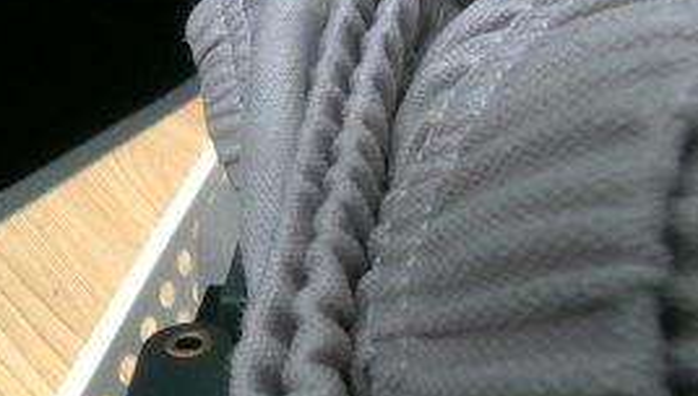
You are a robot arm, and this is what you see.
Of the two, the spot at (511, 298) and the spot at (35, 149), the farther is the spot at (35, 149).
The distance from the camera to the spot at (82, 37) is 107.5 cm.
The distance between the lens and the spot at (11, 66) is 100.0 cm.
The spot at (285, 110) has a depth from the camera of 8.4 cm.
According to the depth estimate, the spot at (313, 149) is 7.9 cm from the camera.
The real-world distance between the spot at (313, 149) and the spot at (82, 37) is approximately 115.9 cm.
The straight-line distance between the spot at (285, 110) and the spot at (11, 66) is 112.2 cm.
